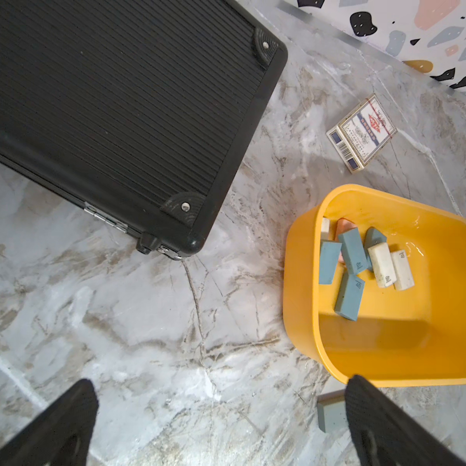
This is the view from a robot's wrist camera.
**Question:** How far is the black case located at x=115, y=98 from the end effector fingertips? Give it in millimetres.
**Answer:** I'd put it at 181 millimeters.

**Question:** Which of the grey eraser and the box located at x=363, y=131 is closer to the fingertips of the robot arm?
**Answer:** It's the grey eraser that's closer.

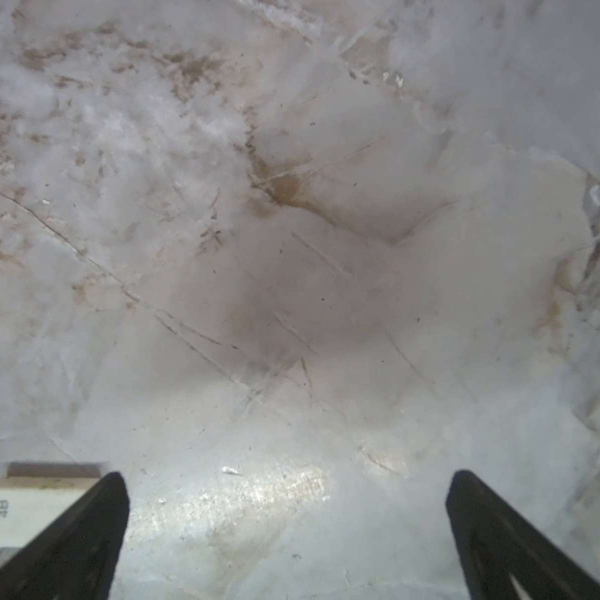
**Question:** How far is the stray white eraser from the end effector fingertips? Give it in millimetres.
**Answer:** I'd put it at 123 millimeters.

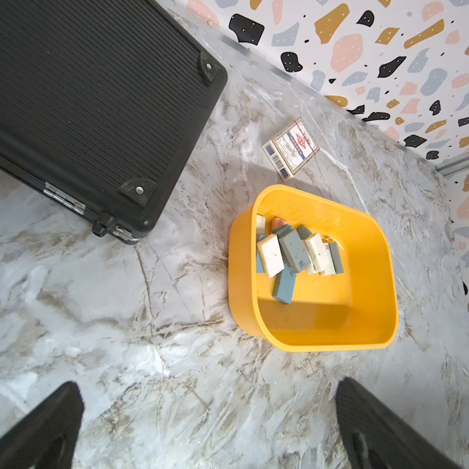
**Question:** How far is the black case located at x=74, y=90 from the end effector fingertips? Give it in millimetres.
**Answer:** I'd put it at 222 millimeters.

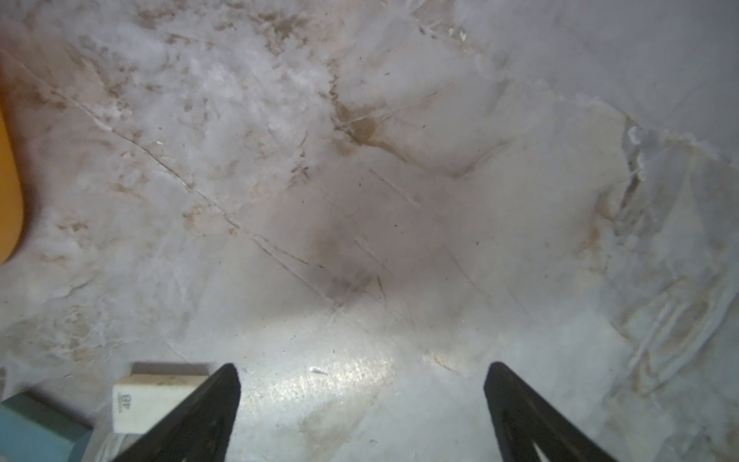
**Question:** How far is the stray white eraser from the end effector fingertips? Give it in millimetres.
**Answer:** I'd put it at 116 millimeters.

